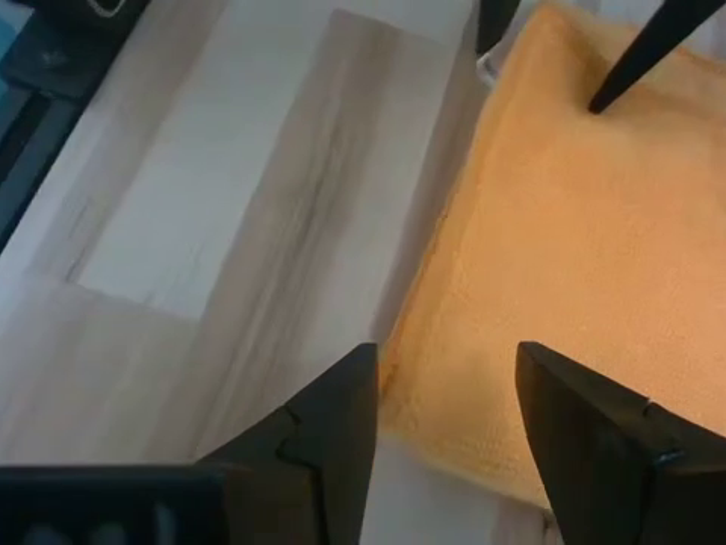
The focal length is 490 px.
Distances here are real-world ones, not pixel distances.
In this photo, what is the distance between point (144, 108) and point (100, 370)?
0.249ft

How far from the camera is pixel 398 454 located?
0.122 m

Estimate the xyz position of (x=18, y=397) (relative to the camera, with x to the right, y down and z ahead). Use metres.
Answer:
(-0.082, 0.030, 0.124)

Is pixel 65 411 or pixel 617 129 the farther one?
pixel 617 129

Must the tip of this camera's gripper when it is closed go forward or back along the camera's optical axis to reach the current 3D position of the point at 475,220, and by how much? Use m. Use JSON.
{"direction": "forward", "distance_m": 0.034}

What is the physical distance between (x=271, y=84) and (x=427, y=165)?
54mm

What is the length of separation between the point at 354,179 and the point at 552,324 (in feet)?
0.231

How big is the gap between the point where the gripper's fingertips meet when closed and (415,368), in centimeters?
2.2

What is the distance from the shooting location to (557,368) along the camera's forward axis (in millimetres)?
87

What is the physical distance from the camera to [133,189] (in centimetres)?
14.1

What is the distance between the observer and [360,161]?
14.7 cm

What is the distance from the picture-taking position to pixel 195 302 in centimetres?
13.3

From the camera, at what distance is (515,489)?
121mm

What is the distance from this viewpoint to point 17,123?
0.477 ft

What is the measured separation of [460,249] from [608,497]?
0.083 metres

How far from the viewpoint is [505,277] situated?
137 millimetres

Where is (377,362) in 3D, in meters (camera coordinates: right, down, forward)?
(0.003, 0.018, 0.099)

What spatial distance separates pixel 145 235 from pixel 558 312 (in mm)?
116

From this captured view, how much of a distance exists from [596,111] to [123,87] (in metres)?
0.147

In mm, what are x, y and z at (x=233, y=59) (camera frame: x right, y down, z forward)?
(-40, -66, 156)

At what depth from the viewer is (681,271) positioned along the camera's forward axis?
0.141 meters

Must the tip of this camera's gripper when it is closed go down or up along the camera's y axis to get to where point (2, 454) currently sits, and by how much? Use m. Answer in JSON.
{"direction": "down", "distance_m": 0.023}

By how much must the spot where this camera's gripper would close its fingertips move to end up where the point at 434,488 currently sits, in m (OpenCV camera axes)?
(-0.001, 0.035, 0.013)
